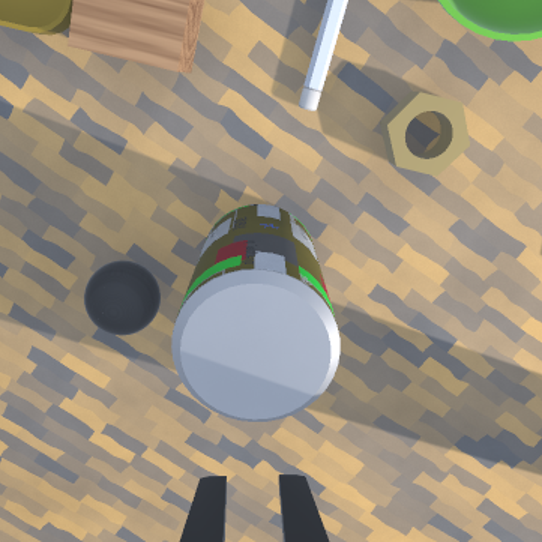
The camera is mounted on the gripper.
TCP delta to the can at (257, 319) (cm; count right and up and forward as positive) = [0.3, 2.0, 6.5]
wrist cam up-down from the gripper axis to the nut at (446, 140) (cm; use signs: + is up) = 7.6
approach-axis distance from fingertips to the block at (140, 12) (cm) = 13.7
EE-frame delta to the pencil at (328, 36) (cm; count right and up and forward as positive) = [4.0, 12.8, 17.5]
